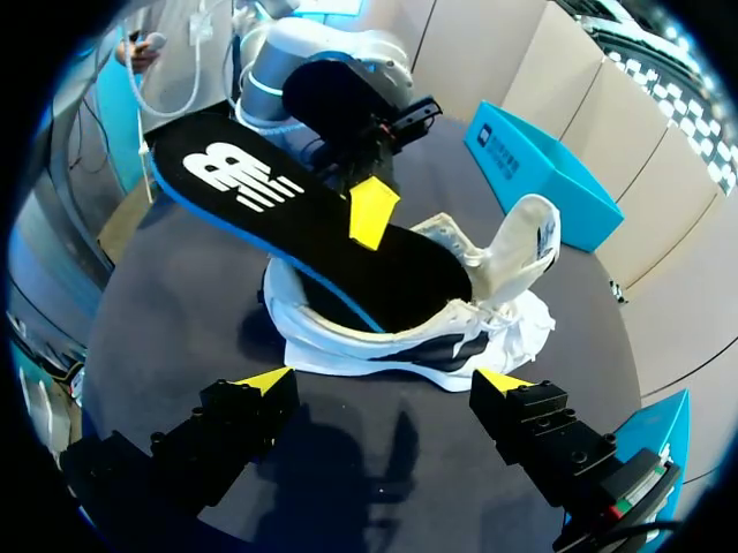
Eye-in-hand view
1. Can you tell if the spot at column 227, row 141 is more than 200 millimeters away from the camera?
nope
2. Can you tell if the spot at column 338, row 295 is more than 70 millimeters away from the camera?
yep
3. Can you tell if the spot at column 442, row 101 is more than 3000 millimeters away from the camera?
nope
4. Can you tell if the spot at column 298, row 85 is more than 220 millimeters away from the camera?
nope
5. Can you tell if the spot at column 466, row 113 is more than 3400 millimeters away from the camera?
nope
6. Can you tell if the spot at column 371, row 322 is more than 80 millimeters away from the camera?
yep
